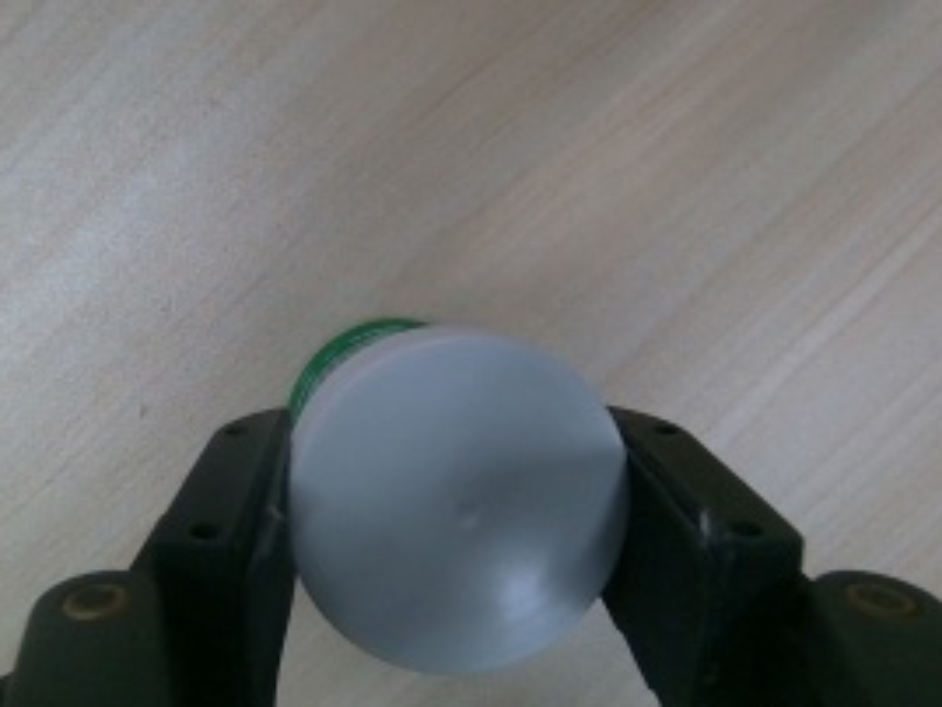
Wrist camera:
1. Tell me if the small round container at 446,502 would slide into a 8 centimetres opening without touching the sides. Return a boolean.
True
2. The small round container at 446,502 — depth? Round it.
8 centimetres
